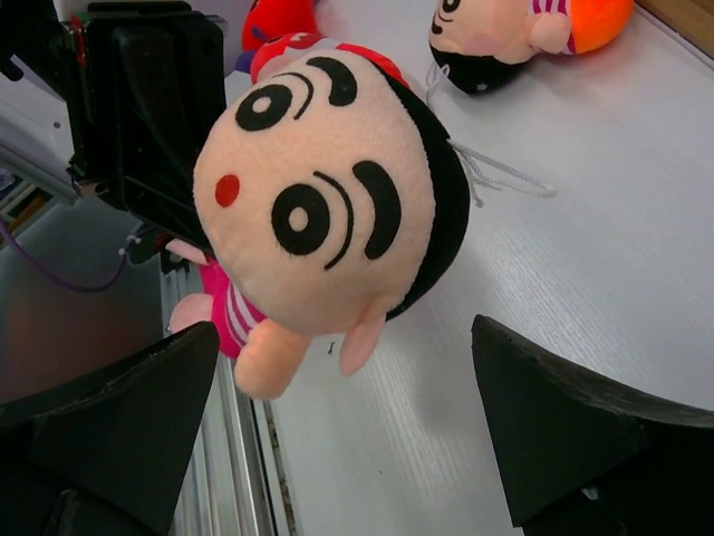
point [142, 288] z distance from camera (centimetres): 59
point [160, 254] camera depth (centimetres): 60
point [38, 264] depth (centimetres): 77
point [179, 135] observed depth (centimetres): 21
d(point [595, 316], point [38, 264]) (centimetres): 87
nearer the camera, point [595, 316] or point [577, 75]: point [595, 316]
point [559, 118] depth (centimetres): 39
